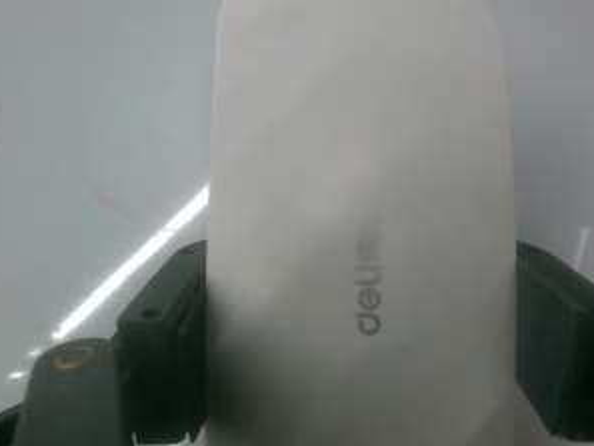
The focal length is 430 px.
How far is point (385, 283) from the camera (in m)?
0.085
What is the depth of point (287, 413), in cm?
8.3
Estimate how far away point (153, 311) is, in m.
0.073
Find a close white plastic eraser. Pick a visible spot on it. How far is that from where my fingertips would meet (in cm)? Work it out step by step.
Where the fingertips would meet: at (353, 264), depth ≈ 11.2 cm
Close white plastic eraser: at (363, 221), depth ≈ 8.6 cm
Ahead = object depth - fingertip depth = 8.6 - 11.2 = -2.6 cm
Right of the fingertips ≈ -0.1 cm
Down from the fingertips ≈ -1.0 cm
Straight-line distance = √(ahead² + right² + down²) = √((-2.6)² + (-0.1)² + (-1.0)²) = 2.8 cm
